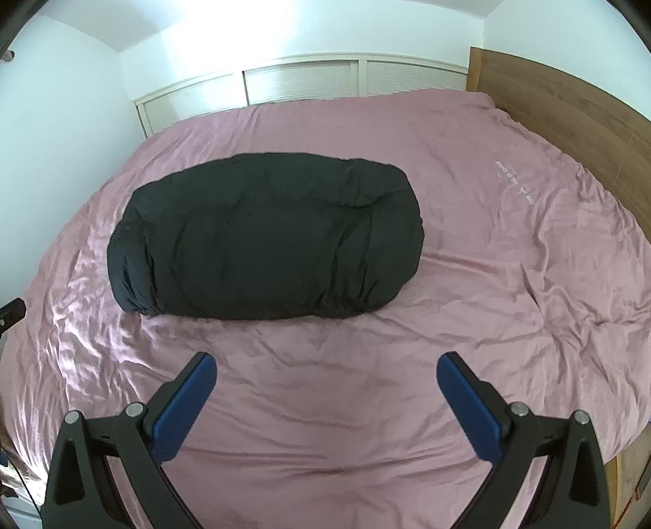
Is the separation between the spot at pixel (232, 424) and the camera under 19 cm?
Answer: no
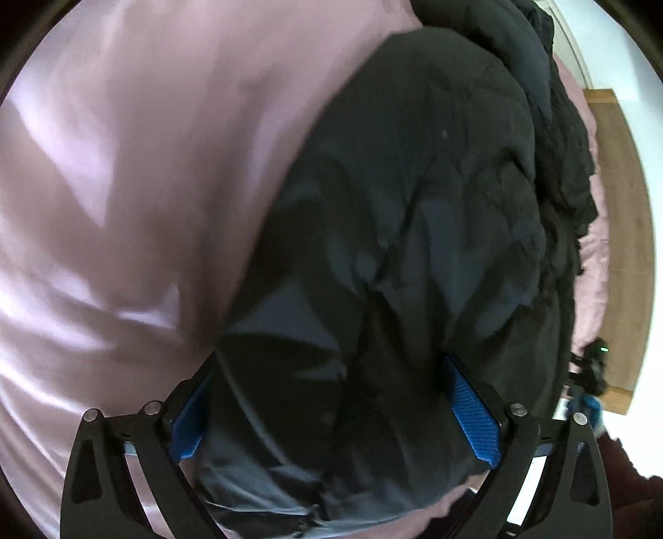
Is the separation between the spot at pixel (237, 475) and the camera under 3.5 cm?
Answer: no
